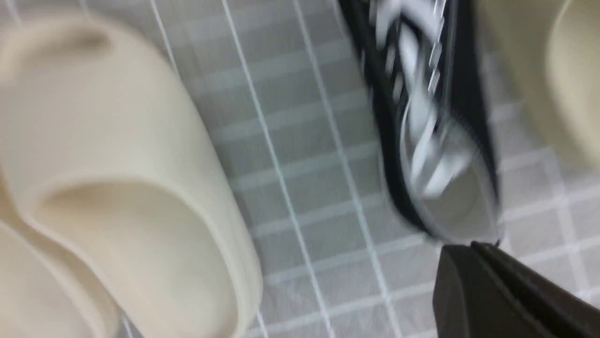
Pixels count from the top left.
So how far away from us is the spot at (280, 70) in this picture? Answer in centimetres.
About 27.8 cm from the camera.

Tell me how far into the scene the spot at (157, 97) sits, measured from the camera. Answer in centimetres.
Looks like 23.3 cm.

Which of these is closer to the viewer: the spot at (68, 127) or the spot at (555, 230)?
The spot at (68, 127), it seems.

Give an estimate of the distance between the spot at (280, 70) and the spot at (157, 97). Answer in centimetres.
Around 8.3 cm.

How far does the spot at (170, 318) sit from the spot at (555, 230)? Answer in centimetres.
Approximately 26.9 cm.

